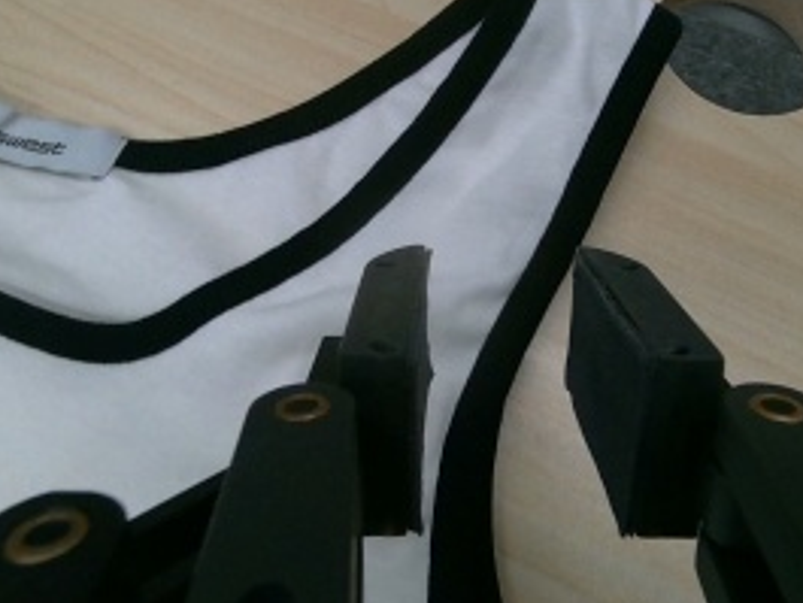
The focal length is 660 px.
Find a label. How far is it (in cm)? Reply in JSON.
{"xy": [16, 128], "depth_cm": 17.2}
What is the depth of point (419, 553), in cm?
14.0
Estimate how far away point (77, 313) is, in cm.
15.7
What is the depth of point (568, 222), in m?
0.161
